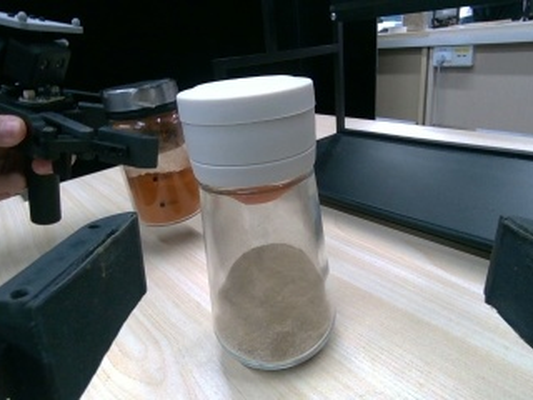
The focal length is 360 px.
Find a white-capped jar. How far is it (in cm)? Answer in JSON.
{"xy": [265, 207], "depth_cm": 15.2}
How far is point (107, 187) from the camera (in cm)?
46.9
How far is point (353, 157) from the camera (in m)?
0.441
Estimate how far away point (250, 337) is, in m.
0.180
